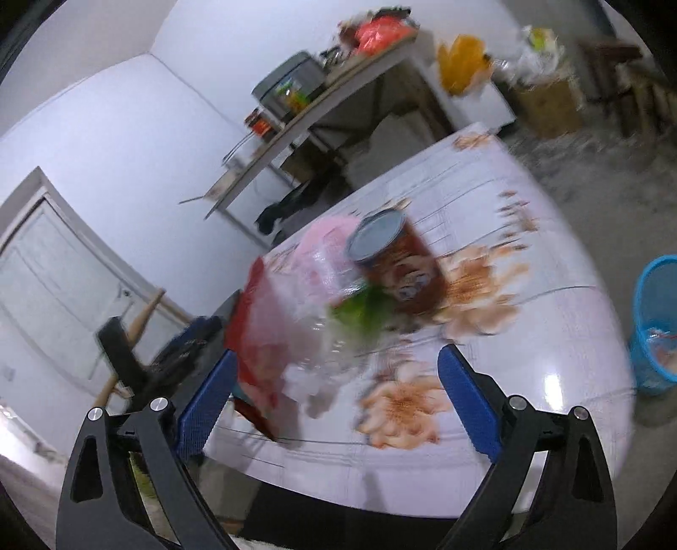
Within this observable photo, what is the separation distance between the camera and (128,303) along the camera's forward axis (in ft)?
4.347

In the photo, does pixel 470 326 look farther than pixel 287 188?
No

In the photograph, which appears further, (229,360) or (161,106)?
(161,106)

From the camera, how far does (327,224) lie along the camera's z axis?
36.3 cm

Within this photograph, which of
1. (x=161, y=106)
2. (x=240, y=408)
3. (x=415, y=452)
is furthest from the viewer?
(x=161, y=106)

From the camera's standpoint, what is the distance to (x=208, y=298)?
1.548 metres

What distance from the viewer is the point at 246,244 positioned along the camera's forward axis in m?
1.844

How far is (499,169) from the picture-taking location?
29.3cm

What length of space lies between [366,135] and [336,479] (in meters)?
1.597

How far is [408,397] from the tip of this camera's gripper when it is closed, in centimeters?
10.7

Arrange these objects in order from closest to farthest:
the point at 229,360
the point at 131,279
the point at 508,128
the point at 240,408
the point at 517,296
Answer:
the point at 229,360
the point at 517,296
the point at 240,408
the point at 508,128
the point at 131,279

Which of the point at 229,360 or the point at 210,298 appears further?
the point at 210,298

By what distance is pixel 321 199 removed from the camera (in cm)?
117.1

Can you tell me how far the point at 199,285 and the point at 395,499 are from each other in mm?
1668

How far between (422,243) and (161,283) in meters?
1.591

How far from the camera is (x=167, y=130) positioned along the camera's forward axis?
1.518m

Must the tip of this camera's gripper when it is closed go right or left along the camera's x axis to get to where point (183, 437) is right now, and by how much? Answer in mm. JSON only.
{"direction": "left", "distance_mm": 47}

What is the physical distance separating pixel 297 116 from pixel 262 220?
0.703 m

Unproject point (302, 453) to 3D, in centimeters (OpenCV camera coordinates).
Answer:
(-3.3, 17.7, 22.1)

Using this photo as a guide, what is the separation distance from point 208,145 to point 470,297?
2.289 m

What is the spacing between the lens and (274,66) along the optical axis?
61.06 inches

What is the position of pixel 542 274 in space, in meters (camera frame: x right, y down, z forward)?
(0.174, -0.004, 0.167)

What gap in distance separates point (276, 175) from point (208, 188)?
577mm

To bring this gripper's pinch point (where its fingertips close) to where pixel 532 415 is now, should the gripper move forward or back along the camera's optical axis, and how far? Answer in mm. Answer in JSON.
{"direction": "back", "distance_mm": 75}

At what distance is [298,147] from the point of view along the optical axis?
5.388ft

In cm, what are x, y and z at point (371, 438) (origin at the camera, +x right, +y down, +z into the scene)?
(3.1, 13.4, 18.9)

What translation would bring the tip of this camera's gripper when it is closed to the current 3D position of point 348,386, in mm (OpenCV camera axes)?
(13, 71, 117)
